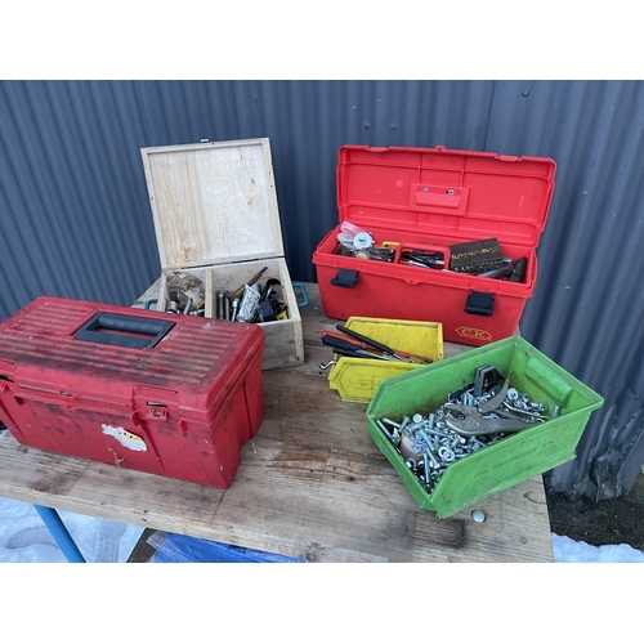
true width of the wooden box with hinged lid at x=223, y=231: 0.269 metres
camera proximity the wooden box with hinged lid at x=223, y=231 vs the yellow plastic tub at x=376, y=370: the yellow plastic tub
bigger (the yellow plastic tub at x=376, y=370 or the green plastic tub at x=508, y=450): the green plastic tub
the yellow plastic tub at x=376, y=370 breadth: 0.124 metres
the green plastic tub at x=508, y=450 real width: 0.220 metres
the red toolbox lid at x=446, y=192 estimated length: 0.419 metres
